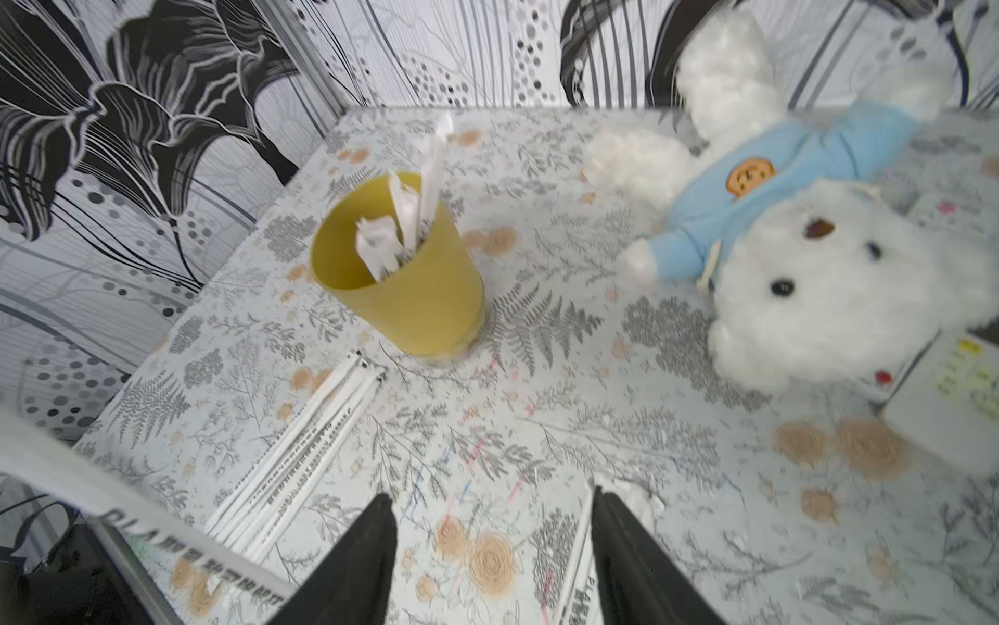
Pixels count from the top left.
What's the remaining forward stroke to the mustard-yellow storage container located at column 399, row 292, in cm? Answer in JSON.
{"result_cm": 17.1}
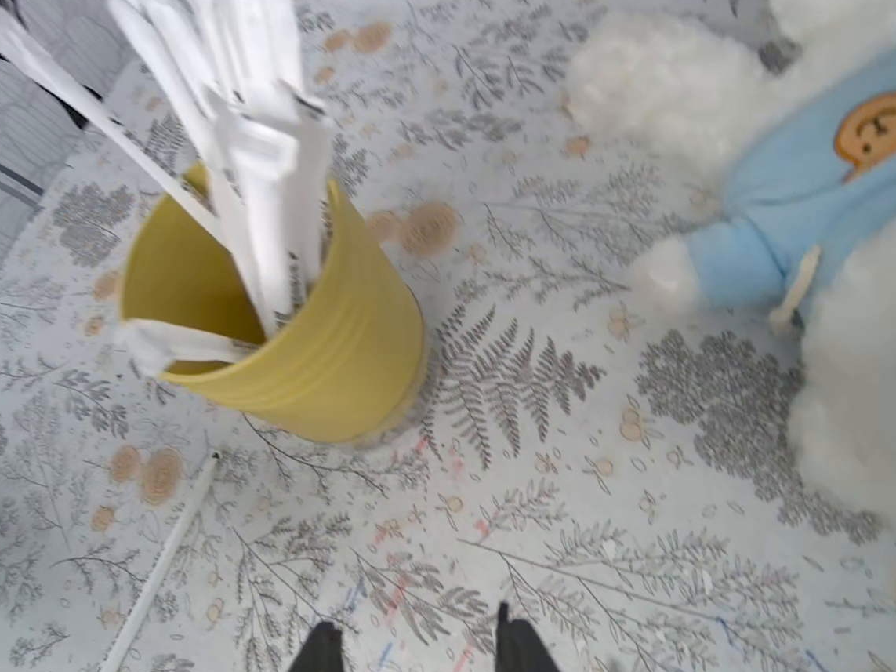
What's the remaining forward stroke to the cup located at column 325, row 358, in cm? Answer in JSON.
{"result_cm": 14.2}
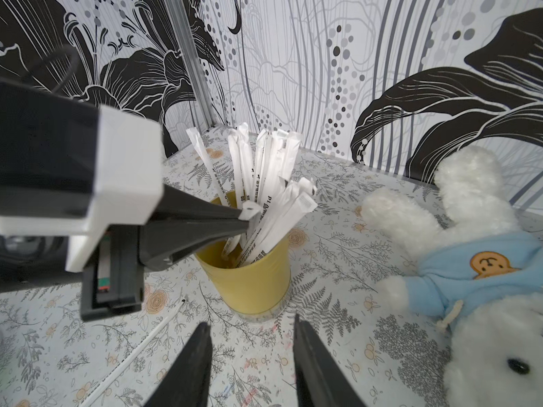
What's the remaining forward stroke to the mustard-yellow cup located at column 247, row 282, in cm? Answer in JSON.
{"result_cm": 12.2}
